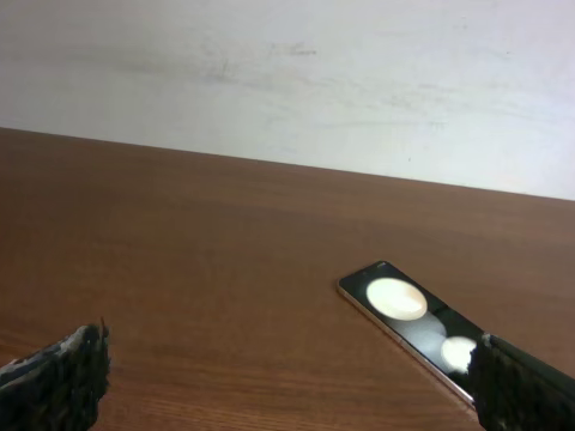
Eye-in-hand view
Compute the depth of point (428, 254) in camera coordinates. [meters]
Approx. 0.443 m.
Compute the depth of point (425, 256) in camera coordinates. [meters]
Approx. 0.438 m.
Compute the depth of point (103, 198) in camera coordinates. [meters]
Approx. 0.486 m.
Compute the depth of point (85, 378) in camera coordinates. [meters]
Approx. 0.086 m.
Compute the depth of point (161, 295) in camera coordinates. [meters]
Approx. 0.351 m.
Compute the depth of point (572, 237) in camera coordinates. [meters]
Approx. 0.506 m.
